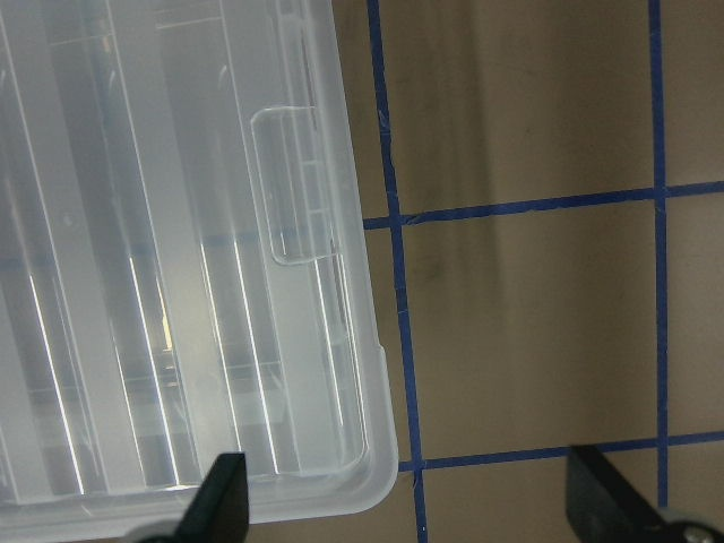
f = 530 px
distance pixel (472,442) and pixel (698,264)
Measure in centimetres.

27 centimetres

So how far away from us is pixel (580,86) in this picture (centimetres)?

45 centimetres

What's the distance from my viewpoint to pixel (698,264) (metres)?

0.48 metres

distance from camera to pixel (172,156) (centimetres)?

43 centimetres

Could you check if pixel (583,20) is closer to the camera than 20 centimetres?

no

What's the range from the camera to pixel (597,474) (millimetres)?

127 millimetres

